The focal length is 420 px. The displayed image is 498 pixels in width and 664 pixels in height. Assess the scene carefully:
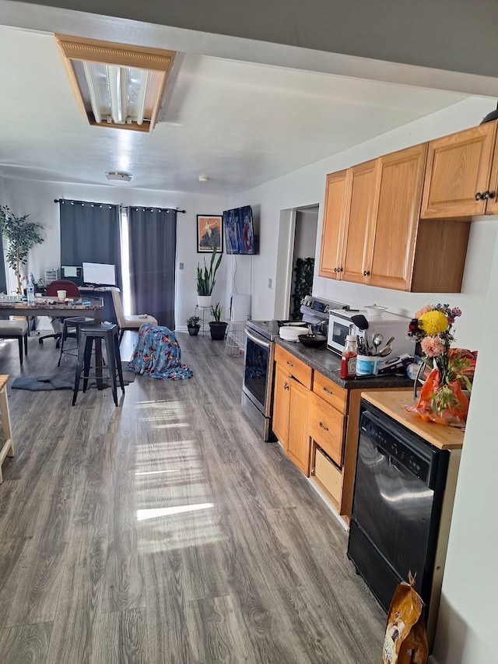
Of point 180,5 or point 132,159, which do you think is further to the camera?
point 132,159

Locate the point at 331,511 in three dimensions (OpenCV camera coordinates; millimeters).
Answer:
(496, 1071, 2490)

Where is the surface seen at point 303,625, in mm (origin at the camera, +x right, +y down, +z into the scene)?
(224, 1216, 1725)

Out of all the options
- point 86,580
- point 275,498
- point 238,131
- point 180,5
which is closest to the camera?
point 180,5

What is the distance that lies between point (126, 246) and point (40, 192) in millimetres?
1530

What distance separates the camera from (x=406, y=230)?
228 centimetres

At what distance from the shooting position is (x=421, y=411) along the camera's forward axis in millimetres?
1658

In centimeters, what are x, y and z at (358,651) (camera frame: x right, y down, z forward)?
(43, 124, 162)

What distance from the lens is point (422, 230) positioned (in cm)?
219

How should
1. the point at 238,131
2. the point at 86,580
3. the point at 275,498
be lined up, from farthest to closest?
1. the point at 238,131
2. the point at 275,498
3. the point at 86,580

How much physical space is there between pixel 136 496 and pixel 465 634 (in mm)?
1833

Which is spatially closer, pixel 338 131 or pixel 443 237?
pixel 443 237

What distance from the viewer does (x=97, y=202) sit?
695 centimetres

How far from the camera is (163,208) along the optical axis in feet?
23.7

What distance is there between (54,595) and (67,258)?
19.7 ft

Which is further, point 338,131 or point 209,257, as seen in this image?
point 209,257

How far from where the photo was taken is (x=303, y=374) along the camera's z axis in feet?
8.93

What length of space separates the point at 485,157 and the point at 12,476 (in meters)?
3.20

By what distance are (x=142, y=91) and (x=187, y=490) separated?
92.6 inches

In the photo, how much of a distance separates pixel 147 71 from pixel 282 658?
2.58m

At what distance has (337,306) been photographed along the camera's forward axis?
11.5 feet

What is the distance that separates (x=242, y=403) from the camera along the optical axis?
3.91 metres

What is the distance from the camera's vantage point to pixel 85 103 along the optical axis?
2635 mm
